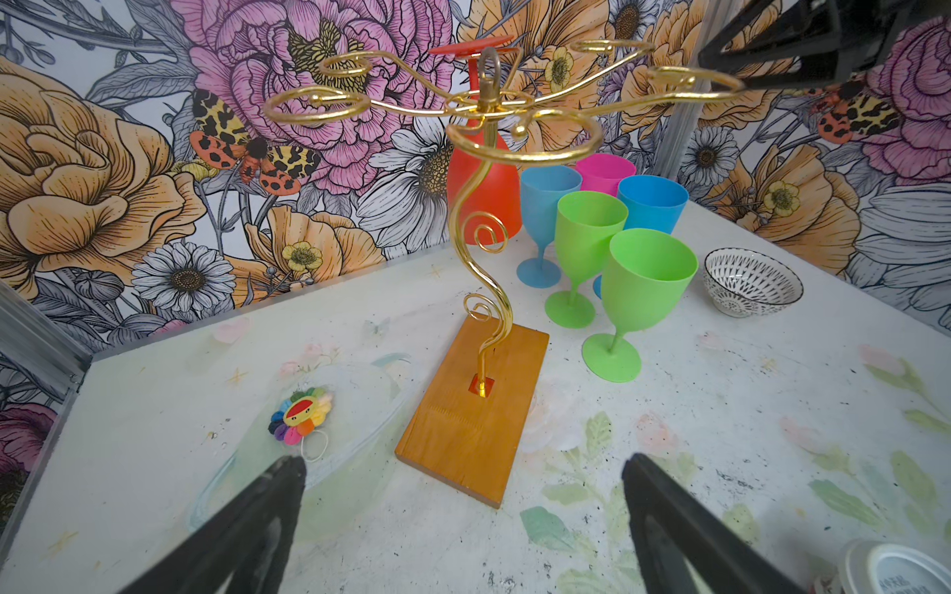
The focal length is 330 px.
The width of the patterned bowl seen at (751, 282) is 12 centimetres.
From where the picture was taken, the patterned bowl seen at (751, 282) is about 51 centimetres away.
